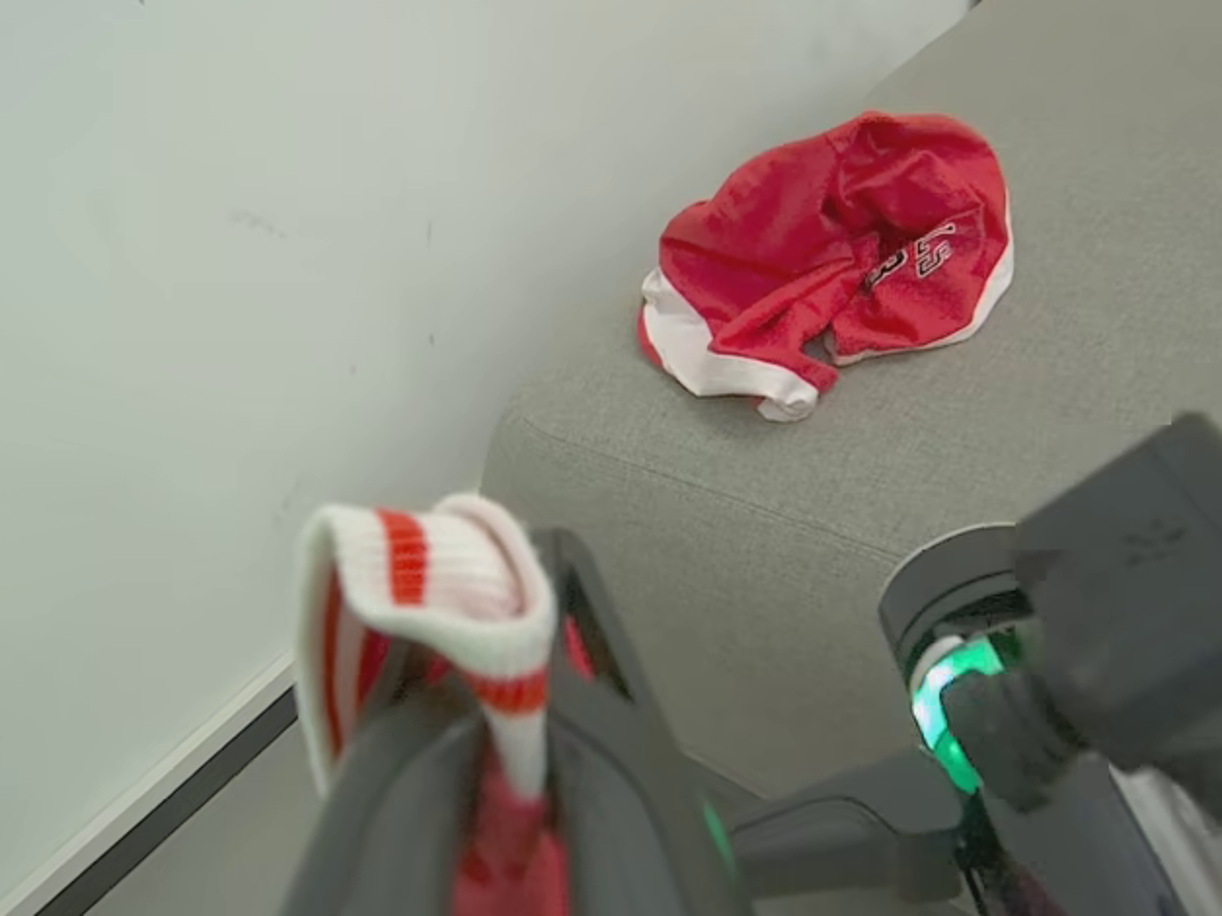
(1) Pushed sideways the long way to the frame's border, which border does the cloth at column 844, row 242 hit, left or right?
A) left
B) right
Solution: A
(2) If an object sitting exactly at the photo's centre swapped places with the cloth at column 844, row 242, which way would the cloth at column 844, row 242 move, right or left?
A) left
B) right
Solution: A
